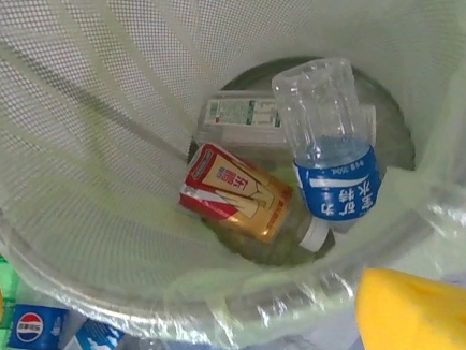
Q: From the camera's view, which side of the white-labelled bottle at [241, 115], right or left, is nearer to the gripper?
[a] right [b] left
A: [b]
Q: In a coordinate system for this image where y increases upward, would the orange-red labelled bottle at [235, 192] get a lower y value than the white-labelled bottle at [241, 115]?
[a] yes [b] no
A: [a]
